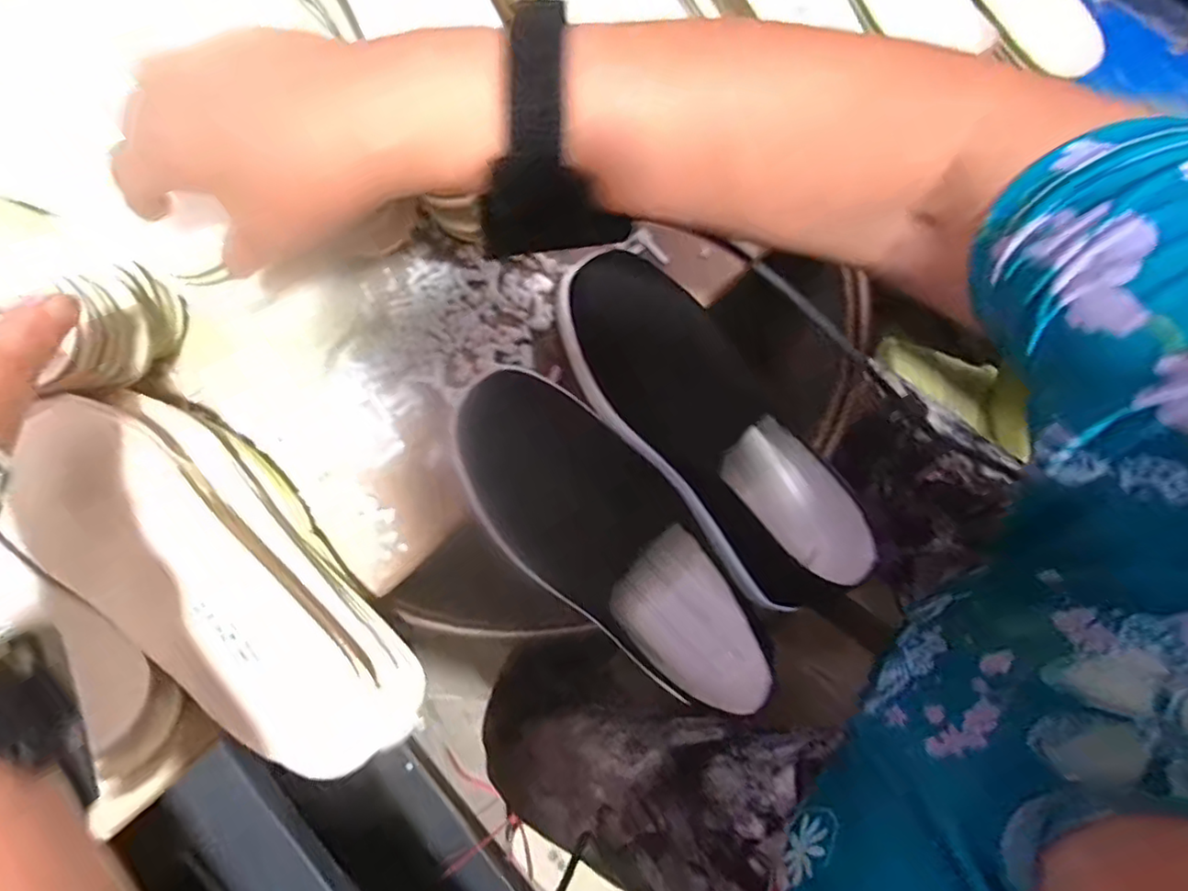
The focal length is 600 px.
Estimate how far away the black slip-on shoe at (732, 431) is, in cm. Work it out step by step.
Edges: (579, 264), (843, 591)
True size across the view: about 26.9 cm
Apparent size = sqrt((843 - 579)^2 + (591 - 264)^2) = 420 px
Depth = focal length * true size / apparent size = 600 * 26.9 / 420 = 38.4 cm
